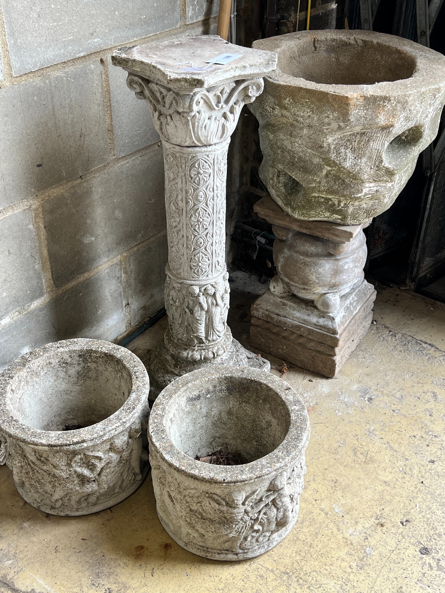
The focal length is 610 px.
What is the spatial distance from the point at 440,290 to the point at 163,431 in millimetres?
2304

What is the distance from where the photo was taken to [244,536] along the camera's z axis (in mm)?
2227

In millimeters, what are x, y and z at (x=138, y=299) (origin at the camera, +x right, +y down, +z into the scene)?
(-470, 15, 3393)

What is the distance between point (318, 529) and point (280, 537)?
175 millimetres

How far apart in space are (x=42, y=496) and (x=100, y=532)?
0.27 metres

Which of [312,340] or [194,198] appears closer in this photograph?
[194,198]

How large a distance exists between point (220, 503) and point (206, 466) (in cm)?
14

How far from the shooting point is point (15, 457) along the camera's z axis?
7.63 ft

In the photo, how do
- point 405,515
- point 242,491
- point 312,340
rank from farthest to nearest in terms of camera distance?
point 312,340, point 405,515, point 242,491

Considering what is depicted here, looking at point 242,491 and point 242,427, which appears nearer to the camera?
point 242,491

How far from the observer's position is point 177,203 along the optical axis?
256 centimetres

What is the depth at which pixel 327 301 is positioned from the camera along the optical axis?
3.07 metres

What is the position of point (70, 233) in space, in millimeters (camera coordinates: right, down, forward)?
(-707, -293, 2834)

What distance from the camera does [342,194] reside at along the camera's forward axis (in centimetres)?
266

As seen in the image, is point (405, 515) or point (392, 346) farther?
point (392, 346)

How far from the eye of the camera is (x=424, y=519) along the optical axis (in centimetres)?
247

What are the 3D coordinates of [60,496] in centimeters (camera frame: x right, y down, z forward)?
(-63, 78, 239)

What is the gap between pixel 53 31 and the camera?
2.38 meters

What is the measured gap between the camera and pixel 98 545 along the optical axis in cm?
237

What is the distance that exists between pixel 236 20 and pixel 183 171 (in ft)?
4.27

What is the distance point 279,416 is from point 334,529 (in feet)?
1.66

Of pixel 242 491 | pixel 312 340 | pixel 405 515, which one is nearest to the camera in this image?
pixel 242 491

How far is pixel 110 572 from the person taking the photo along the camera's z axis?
89.7 inches
